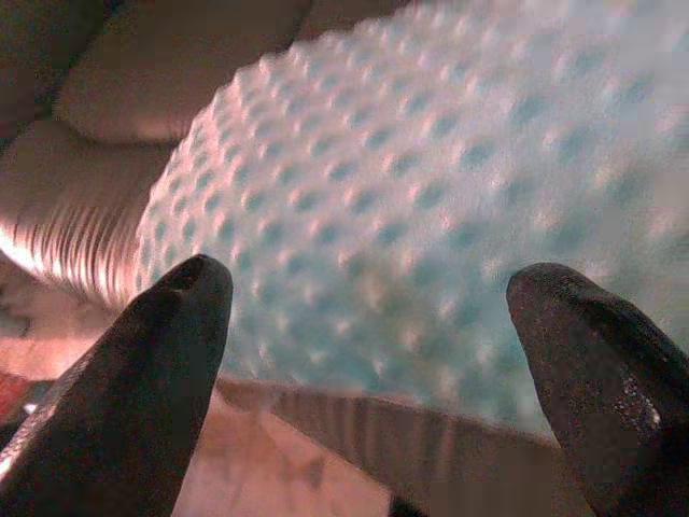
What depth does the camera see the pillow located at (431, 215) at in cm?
12.9 cm
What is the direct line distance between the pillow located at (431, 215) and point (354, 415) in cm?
15.5 cm
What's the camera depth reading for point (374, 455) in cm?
24.2 cm
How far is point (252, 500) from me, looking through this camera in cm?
83.7 cm
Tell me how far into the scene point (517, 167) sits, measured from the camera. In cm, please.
12.1 cm
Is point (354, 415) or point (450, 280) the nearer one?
Point (450, 280)
